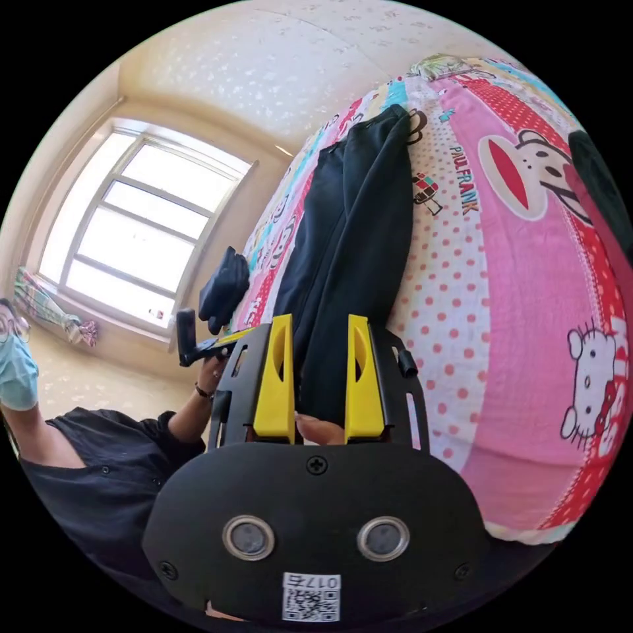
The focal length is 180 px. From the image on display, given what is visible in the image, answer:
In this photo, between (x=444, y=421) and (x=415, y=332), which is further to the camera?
(x=415, y=332)

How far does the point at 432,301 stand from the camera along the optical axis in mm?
144

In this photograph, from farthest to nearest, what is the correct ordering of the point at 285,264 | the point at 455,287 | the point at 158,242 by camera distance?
1. the point at 158,242
2. the point at 285,264
3. the point at 455,287

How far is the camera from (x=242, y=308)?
1.938 feet

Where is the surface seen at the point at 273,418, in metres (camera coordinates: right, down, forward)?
(-0.016, 0.035, 0.063)

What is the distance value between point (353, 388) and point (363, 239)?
6.82 inches

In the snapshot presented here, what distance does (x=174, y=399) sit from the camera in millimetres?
954

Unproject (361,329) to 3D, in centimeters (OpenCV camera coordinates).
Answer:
(2.6, 0.3, 10.5)

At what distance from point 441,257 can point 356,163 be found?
0.271 metres

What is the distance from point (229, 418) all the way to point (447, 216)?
253 millimetres

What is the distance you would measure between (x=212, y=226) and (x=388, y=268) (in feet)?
4.872

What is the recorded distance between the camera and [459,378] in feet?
0.342

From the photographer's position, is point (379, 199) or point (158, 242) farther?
point (158, 242)

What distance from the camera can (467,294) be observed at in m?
0.120

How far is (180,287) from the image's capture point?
1232 millimetres

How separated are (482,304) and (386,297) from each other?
0.089 meters

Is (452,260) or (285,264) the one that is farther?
(285,264)

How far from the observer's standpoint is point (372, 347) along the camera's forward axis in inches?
3.68

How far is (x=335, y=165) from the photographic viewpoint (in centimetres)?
38.2

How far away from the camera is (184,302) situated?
3.811 ft

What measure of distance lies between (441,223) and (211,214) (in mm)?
1715

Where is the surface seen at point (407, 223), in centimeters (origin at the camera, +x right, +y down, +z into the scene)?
(10.5, -11.6, 18.4)

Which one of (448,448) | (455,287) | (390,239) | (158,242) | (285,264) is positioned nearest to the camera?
(448,448)
